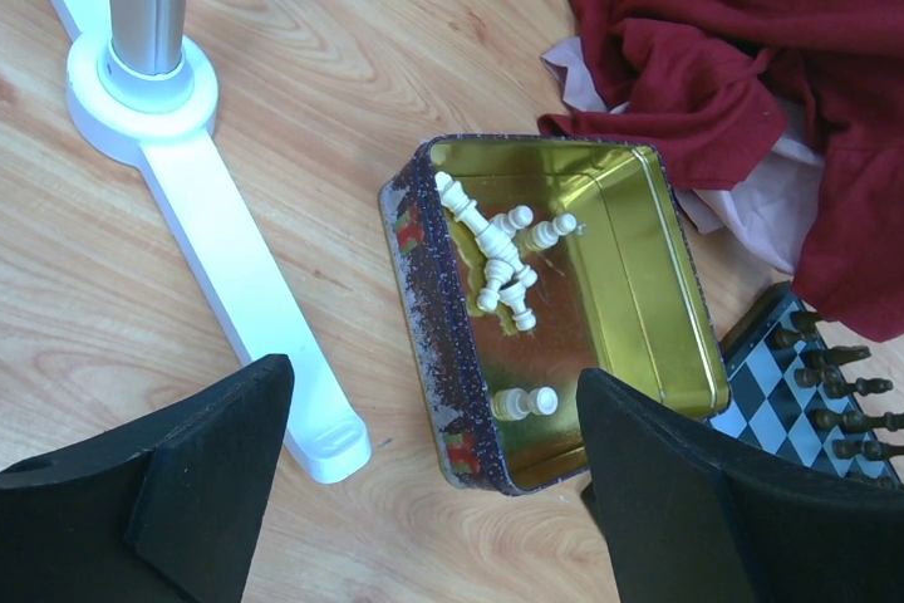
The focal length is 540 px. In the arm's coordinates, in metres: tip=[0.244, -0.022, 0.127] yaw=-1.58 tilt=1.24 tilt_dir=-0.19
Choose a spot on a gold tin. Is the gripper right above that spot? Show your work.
Gold tin: at (615, 302)
Where the gripper would land: (326, 412)
Offset right in the picture: about 0.191 m
Offset up in the picture: about 0.089 m
Picture right, in the arm's axes = (cos(yaw), sin(yaw)) = (cos(-1.58), sin(-1.58)) = (-0.009, -1.000)
Picture up, in the arm's axes = (-sin(yaw), cos(yaw)) = (1.000, -0.009)
Move = offset right * picture right + offset up * picture up = 0.191 * (-0.009, -1.000) + 0.089 * (1.000, -0.009) = (0.087, -0.192) m
Goal = tip + move = (0.244, -0.022) + (0.087, -0.192) = (0.331, -0.214) m
Distance to move = sqrt(0.087^2 + (-0.192)^2) = 0.211 m
Lined up (within 0.02 m)? 0.211 >= 0.02, so no
